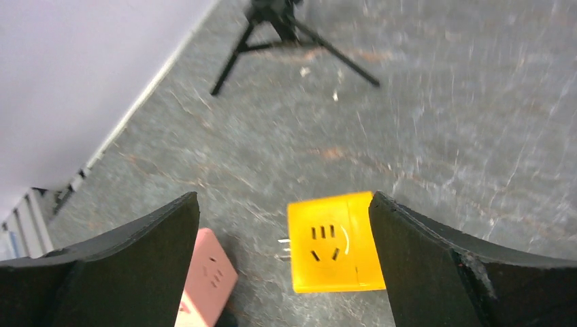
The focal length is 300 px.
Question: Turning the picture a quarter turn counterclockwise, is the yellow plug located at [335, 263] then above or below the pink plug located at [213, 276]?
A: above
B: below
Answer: A

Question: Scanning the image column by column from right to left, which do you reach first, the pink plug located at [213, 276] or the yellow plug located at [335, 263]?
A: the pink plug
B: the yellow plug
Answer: B

